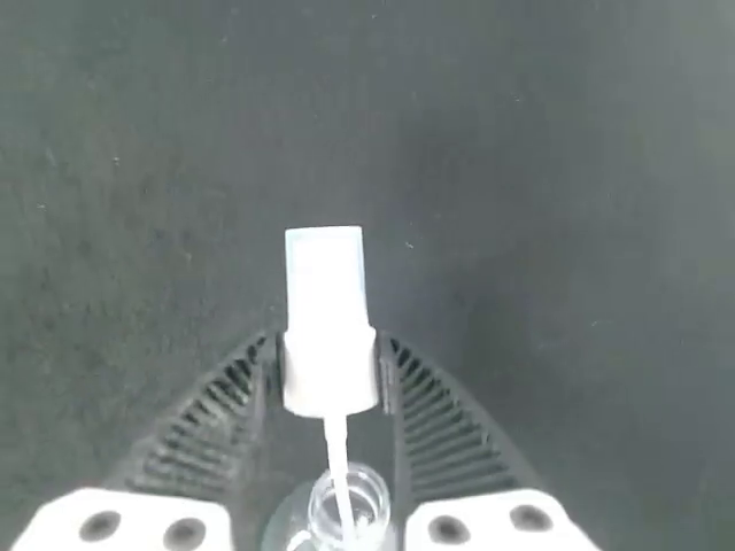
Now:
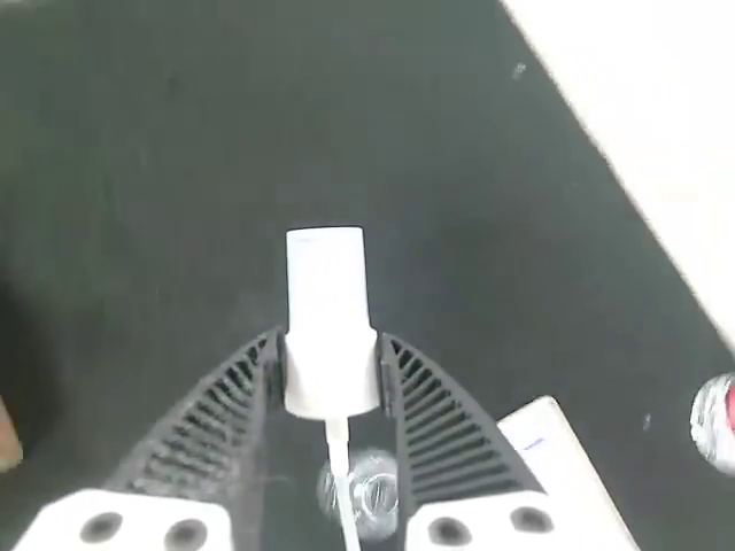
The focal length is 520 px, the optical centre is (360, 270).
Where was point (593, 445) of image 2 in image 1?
out of view
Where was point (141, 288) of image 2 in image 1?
out of view
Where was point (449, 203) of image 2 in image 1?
[517, 209]
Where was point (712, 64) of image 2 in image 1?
out of view
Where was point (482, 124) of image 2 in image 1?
[612, 48]
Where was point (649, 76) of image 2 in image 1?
out of view
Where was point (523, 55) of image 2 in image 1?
out of view
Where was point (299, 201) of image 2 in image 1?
[240, 181]
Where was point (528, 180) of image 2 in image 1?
[670, 175]
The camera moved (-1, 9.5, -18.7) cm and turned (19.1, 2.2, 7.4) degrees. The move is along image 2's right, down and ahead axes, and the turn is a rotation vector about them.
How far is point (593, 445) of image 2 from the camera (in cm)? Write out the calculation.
In image 1: out of view, so can't triangulate
Depth ~ 36.8 cm
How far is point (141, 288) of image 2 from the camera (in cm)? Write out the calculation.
In image 1: out of view, so can't triangulate
Depth ~ 36.0 cm
